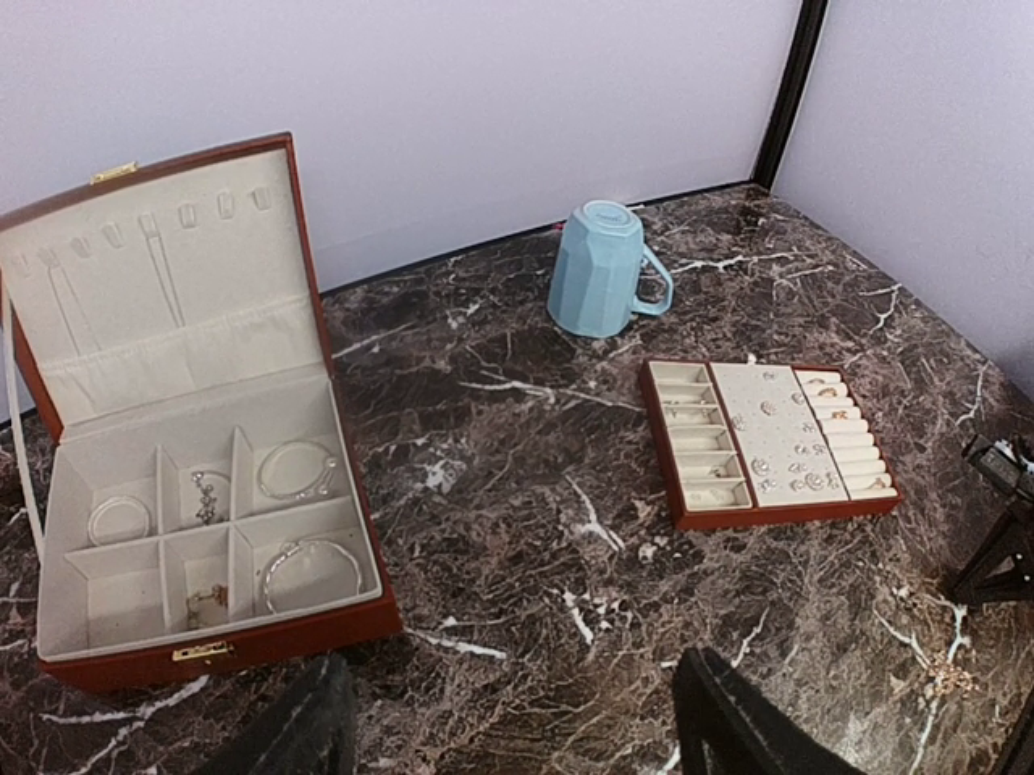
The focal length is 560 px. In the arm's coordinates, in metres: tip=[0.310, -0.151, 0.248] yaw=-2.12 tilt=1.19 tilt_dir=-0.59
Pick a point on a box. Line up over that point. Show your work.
Box: pixel (173, 343)
Where the gripper would land: below the picture
Offset right in the picture ≈ -0.223 m
Offset up in the picture ≈ 0.235 m
Picture right, in the arm's axes = (cos(yaw), sin(yaw)) = (cos(-2.12), sin(-2.12)) = (-0.522, -0.853)
Picture up, in the arm's axes = (-sin(yaw), cos(yaw)) = (0.853, -0.522)
Move = offset right × picture right + offset up × picture up = -0.223 × (-0.522, -0.853) + 0.235 × (0.853, -0.522) = (0.317, 0.068) m
New position = tip + move = (0.310, -0.151) + (0.317, 0.068) = (0.627, -0.083) m
Distance to move = √(0.317² + 0.068²) = 0.324 m
Already lined up (within 0.02 m)? 0.324 ≥ 0.02, so no
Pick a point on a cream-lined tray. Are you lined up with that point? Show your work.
Cream-lined tray: pixel (763, 444)
Where the gripper would land: below the picture
Offset right in the picture ≈ 0.220 m
Offset up in the picture ≈ 0.226 m
Picture right, in the arm's axes = (cos(yaw), sin(yaw)) = (cos(-2.12), sin(-2.12)) = (-0.522, -0.853)
Picture up, in the arm's axes = (-sin(yaw), cos(yaw)) = (0.853, -0.522)
Move = offset right × picture right + offset up × picture up = 0.220 × (-0.522, -0.853) + 0.226 × (0.853, -0.522) = (0.078, -0.306) m
New position = tip + move = (0.310, -0.151) + (0.078, -0.306) = (0.388, -0.457) m
Distance to move = √(0.078² + (-0.306)²) = 0.316 m
Lined up (within 0.02 m)? 0.316 ≥ 0.02, so no
